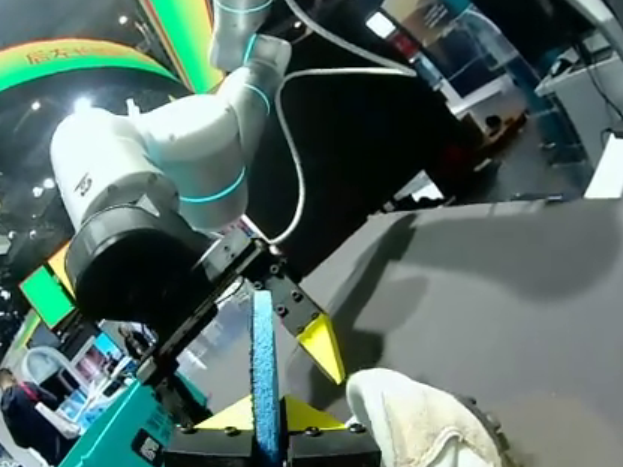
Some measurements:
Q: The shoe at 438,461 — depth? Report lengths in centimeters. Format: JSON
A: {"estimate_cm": 7.8}
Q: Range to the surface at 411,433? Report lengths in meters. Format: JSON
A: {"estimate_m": 0.085}
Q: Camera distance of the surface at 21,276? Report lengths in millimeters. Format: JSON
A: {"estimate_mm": 4877}
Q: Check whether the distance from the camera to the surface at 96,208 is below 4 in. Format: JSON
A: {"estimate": false}
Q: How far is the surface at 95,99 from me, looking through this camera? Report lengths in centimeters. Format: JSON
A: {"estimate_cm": 408.5}
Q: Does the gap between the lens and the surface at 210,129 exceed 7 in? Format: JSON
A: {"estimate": true}
